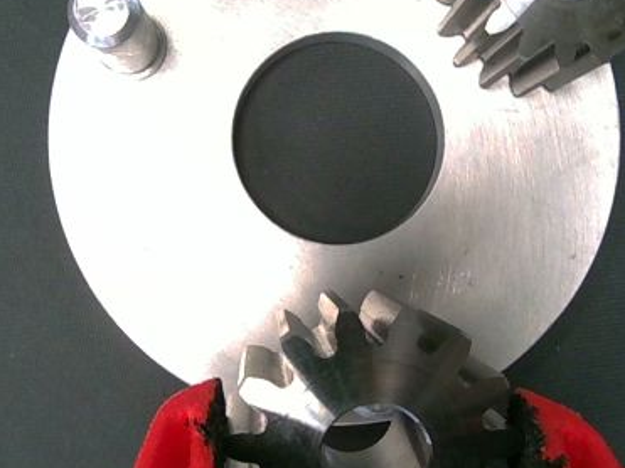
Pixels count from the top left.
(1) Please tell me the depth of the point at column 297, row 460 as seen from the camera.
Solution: ~8.6 centimeters
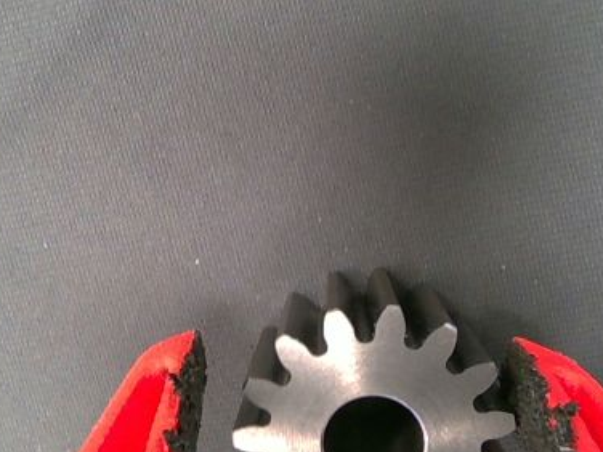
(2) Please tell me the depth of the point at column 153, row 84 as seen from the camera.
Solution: ~10.7 centimeters
